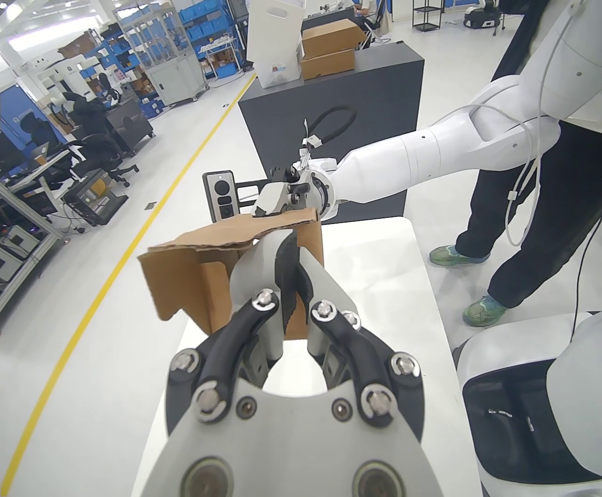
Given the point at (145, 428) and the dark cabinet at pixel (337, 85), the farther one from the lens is the point at (145, 428).
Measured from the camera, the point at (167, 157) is three hundred eleven centimetres away.
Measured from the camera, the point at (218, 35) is five hundred twenty-eight centimetres away.
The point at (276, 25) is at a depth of seventy-nine centimetres.
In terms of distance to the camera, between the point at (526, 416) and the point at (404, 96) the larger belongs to the point at (404, 96).
